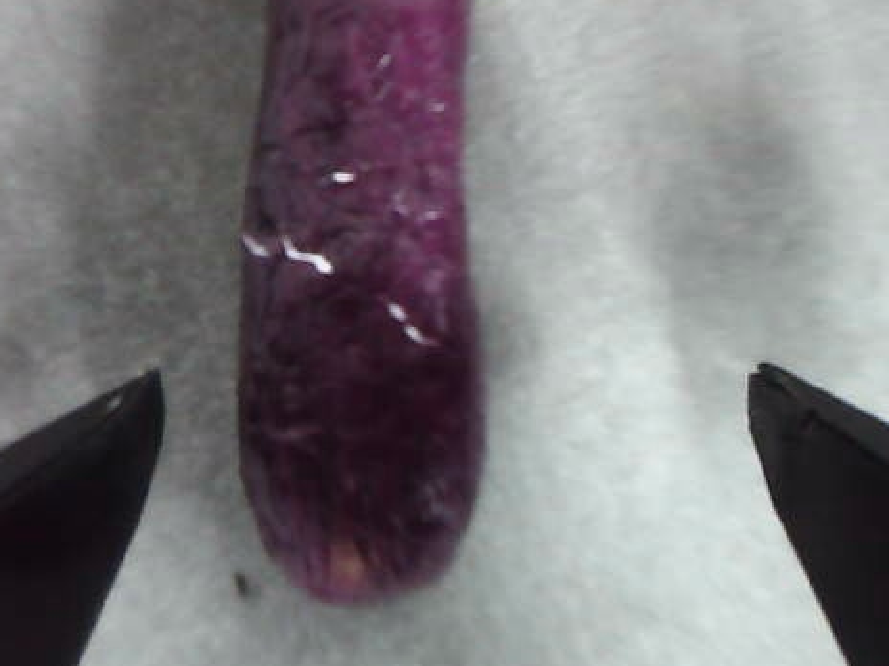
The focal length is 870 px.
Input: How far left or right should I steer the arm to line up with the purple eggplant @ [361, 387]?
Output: left by 1.4 centimeters
